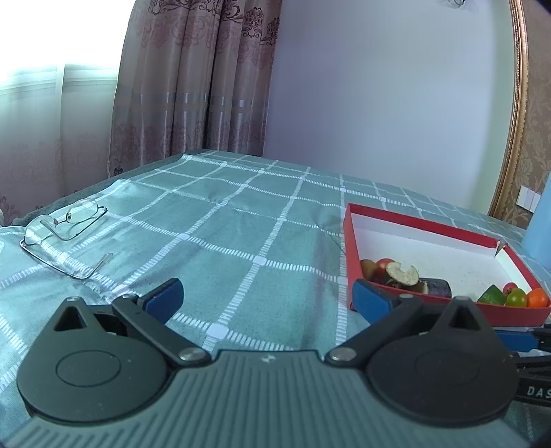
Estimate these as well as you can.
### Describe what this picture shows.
A table with a pale blue-green and white cloth holds a wire object and a red-sided box containing fruit-like and dark items, with a curtain and a plain wall behind and dark gripper parts in front.

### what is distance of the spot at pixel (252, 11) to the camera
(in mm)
949

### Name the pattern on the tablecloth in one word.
Checked

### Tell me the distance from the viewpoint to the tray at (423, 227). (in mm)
347

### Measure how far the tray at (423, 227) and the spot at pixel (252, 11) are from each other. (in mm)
1231

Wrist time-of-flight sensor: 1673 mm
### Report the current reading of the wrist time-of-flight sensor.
The wrist time-of-flight sensor reads 1673 mm.

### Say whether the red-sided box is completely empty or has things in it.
The box has several things in it, with much of its white base still bare.

